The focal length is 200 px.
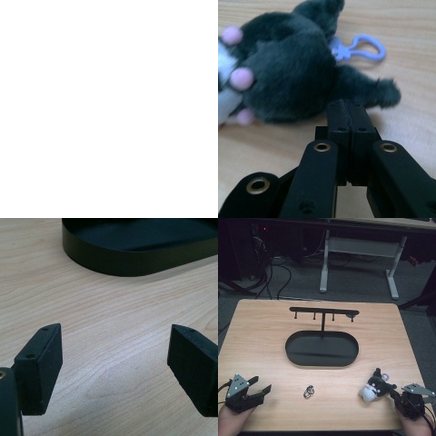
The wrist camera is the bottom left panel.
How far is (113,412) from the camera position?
0.127m

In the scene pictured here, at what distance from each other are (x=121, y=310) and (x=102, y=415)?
10.1 centimetres

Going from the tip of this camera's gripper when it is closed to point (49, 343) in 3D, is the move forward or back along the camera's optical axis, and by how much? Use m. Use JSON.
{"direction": "back", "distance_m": 0.034}

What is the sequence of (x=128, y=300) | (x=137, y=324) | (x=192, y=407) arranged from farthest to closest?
(x=128, y=300)
(x=137, y=324)
(x=192, y=407)

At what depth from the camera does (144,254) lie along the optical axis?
0.711 ft

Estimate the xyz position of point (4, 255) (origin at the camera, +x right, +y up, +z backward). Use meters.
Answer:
(-0.128, 0.087, -0.232)

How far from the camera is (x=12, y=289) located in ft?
0.635

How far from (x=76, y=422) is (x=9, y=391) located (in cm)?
7.5

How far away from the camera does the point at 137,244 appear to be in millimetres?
286

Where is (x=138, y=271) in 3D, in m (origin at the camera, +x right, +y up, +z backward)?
(0.034, 0.064, -0.229)

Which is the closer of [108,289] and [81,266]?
[108,289]

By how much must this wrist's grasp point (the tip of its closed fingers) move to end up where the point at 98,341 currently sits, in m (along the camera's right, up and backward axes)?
(-0.012, -0.005, -0.049)

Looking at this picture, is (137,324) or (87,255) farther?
(87,255)

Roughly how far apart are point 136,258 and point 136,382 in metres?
0.137

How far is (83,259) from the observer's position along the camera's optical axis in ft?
0.744

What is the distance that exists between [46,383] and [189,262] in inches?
10.20

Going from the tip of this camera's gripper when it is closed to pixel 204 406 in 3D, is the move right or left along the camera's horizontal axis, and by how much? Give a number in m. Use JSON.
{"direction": "right", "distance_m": 0.033}

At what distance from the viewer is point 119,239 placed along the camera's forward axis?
0.291m

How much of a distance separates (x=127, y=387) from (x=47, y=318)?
9.1cm

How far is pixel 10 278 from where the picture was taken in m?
0.204

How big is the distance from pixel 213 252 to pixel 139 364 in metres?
0.229

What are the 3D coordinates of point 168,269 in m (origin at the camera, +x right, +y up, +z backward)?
(0.075, 0.073, -0.253)

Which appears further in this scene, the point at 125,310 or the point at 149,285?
the point at 149,285

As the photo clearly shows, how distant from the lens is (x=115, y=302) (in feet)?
0.653

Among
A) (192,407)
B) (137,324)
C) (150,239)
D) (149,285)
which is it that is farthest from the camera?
(150,239)

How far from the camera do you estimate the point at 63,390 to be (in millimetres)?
132

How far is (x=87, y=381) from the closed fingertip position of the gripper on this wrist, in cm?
4.4
